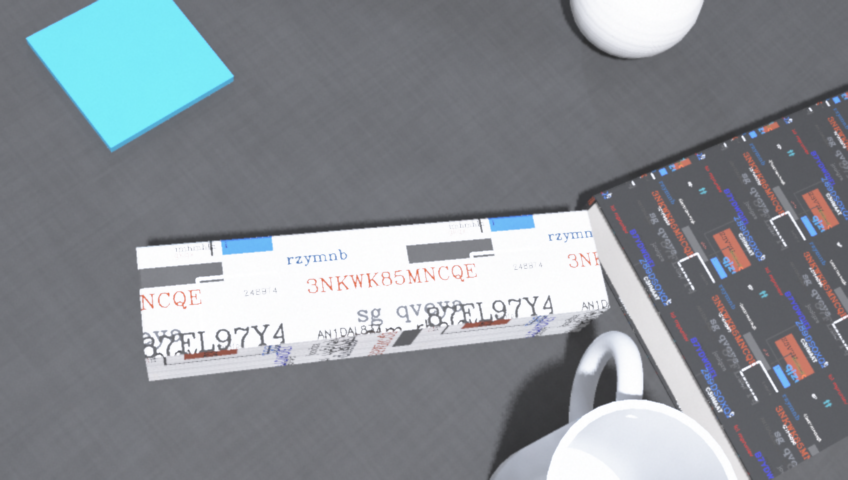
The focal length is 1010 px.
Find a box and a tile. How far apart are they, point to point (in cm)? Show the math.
Box: pixel (365, 292), depth ≈ 41.6 cm
Tile: pixel (129, 65), depth ≈ 46.9 cm
Offset across the image ≈ 15.2 cm
Depth offset = 46.9 - 41.6 = 5.3 cm
Straight-line distance = √(offset across the image² + depth offset²) = √(15.2² + 5.3²) = 16.1 cm
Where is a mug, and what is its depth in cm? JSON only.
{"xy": [619, 431], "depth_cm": 40.7}
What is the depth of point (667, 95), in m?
0.533
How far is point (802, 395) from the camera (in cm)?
45.3
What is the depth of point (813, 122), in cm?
50.9
